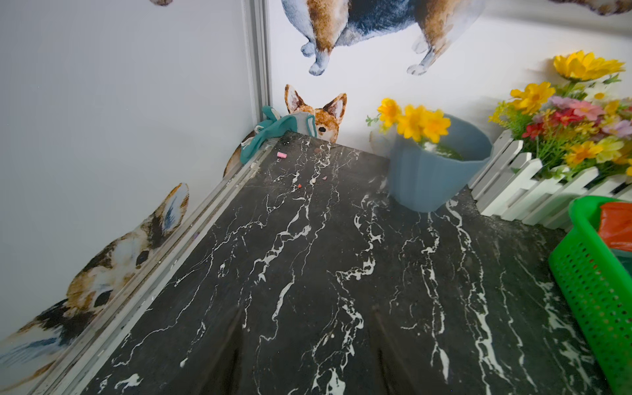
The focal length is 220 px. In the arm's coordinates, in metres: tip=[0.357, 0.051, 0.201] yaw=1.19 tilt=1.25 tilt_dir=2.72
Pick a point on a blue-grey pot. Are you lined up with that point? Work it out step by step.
Blue-grey pot: pixel (429, 177)
Where the gripper would land, going straight down: (292, 380)
Offset right in the image ≈ 0.188 m
Offset up in the image ≈ 0.213 m
Image right, in the arm's axes = (cos(yaw), sin(yaw)) = (cos(1.19), sin(1.19)) = (0.372, 0.928)
Image up, in the arm's axes = (-sin(yaw), cos(yaw)) = (-0.928, 0.372)
Move = offset right × image right + offset up × image up = 0.188 × (0.372, 0.928) + 0.213 × (-0.928, 0.372) = (-0.128, 0.254) m
Goal = tip + move = (0.357, 0.051) + (-0.128, 0.254) = (0.229, 0.305) m
Length of the move = √((-0.128)² + 0.254²) = 0.284 m
Lined up (within 0.02 m)? 0.284 ≥ 0.02, so no
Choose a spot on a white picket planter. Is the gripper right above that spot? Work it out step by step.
White picket planter: pixel (514, 196)
Where the gripper would land, going straight down: (292, 380)
Offset right in the image ≈ 0.360 m
Offset up in the image ≈ 0.223 m
Image right, in the arm's axes = (cos(yaw), sin(yaw)) = (cos(1.19), sin(1.19)) = (0.372, 0.928)
Image up, in the arm's axes = (-sin(yaw), cos(yaw)) = (-0.928, 0.372)
Move = offset right × image right + offset up × image up = 0.360 × (0.372, 0.928) + 0.223 × (-0.928, 0.372) = (-0.073, 0.417) m
Goal = tip + move = (0.357, 0.051) + (-0.073, 0.417) = (0.284, 0.468) m
Length of the move = √((-0.073)² + 0.417²) = 0.423 m
Lined up (within 0.02 m)? 0.423 ≥ 0.02, so no
